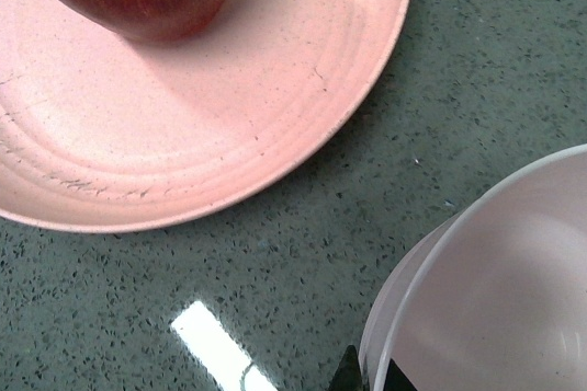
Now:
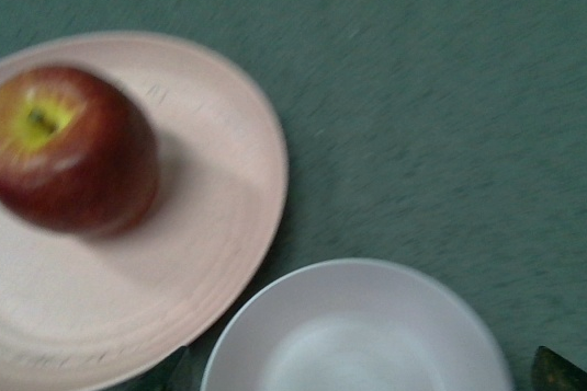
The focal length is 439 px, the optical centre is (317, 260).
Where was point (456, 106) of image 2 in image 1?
out of view
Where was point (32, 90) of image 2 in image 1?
out of view
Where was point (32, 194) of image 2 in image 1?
out of view
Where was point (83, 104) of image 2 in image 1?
out of view
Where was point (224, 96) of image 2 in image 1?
out of view
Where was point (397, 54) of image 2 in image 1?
out of view
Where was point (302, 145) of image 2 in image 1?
out of view
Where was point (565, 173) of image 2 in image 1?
out of view
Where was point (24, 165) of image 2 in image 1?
out of view
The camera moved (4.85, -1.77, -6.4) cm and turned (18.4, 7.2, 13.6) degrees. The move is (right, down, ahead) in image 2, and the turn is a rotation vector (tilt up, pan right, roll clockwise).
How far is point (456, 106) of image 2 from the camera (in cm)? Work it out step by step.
In image 1: out of view, so can't triangulate
Depth ≈ 32.7 cm
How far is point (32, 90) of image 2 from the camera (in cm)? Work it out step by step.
In image 1: out of view, so can't triangulate
Depth ≈ 20.1 cm
